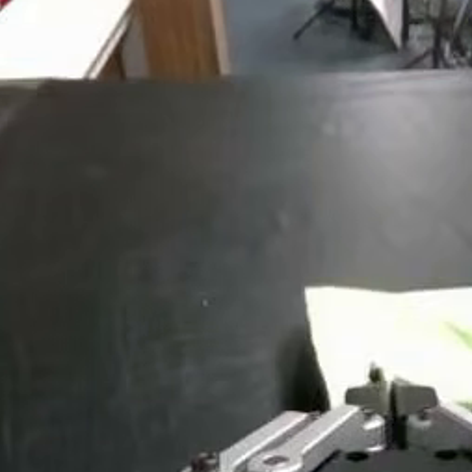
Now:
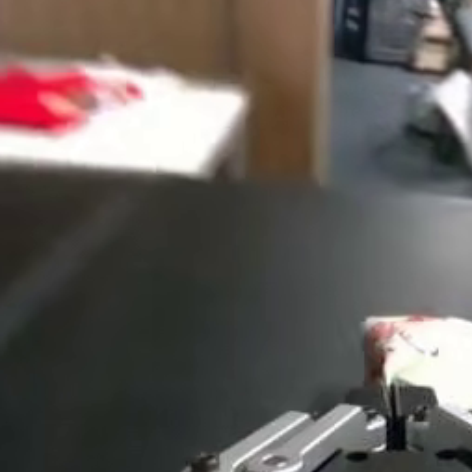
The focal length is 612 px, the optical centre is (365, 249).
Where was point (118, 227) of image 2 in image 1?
[2, 144]
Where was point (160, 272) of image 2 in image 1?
[53, 183]
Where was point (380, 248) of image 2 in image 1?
[278, 132]
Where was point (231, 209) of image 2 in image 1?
[122, 110]
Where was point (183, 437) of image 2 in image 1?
[92, 336]
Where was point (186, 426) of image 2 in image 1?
[94, 326]
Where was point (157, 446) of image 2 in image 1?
[66, 348]
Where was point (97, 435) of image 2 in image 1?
[6, 347]
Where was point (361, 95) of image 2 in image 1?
out of view
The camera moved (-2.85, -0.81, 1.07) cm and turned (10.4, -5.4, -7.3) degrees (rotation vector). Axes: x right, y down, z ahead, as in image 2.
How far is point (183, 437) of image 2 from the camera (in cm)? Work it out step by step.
Same point in image 1: (92, 336)
Lens distortion: small
Without the rotation = (92, 336) rotated by (-10.4, 5.4, 7.3) degrees = (134, 415)
Disparity in x = 134 - 183 = -49 px
Pixels from centre = 134 - 365 = -231 px
Depth = (focal length * move right - pixels from centre * move ahead) / disparity = (612 * (-2.85) - (-231) * 1.07) / (-49) = (-1744.2 - (-247.17)) / (-49) = -1497.03 / (-49) = 30.6 cm
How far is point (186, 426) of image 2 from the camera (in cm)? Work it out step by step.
Same point in image 1: (94, 326)
Lens distortion: small
Without the rotation = (94, 326) rotated by (-10.4, 5.4, 7.3) degrees = (138, 405)
Disparity in x = 138 - 186 = -48 px
Pixels from centre = 138 - 365 = -227 px
Depth = (focal length * move right - pixels from centre * move ahead) / disparity = (612 * (-2.85) - (-227) * 1.07) / (-48) = (-1744.2 - (-242.89)) / (-48) = -1501.31 / (-48) = 31.3 cm
